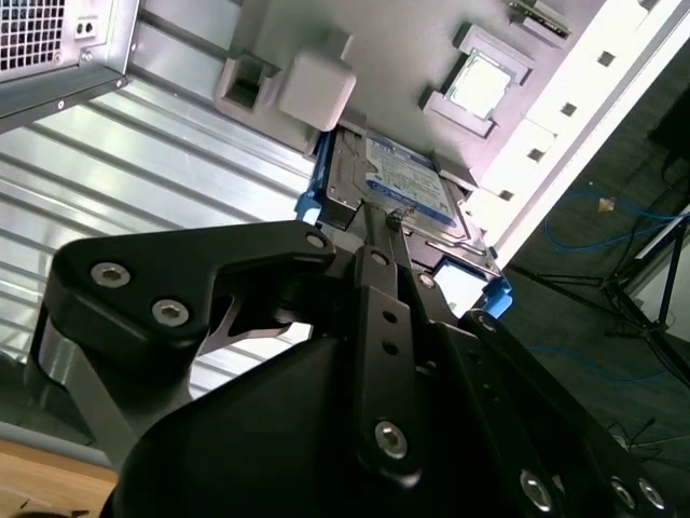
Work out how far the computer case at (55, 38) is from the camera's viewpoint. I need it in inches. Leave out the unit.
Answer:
9.6
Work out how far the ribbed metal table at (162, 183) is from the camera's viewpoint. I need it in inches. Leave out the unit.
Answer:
14.5
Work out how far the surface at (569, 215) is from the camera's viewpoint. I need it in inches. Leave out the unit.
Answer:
49.7
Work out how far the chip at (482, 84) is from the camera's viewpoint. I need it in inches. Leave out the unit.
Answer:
11.7
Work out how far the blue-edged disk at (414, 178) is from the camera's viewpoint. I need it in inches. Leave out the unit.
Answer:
10.9
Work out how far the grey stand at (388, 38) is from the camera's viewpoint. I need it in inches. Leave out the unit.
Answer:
11.7
